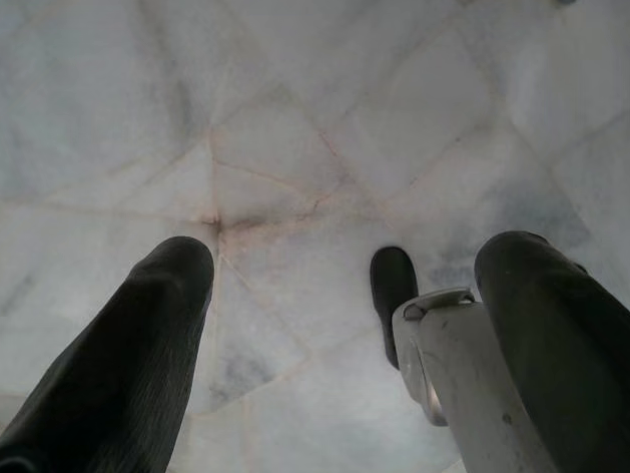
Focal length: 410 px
**Guess how far the spot at pixel (499, 199) is from the lens.**
60.7 cm

**Compute the norm of the vector from the spot at pixel (582, 307) to the spot at pixel (308, 47).**
60.9 cm

**How far apart are the spot at pixel (499, 199) and the spot at pixel (185, 103) in real space, point to point?**
49.4 cm

**Give me the depth of the spot at pixel (185, 103).**
61.1 cm

**For this image, determine the depth of the spot at pixel (308, 47).**
60.0 cm

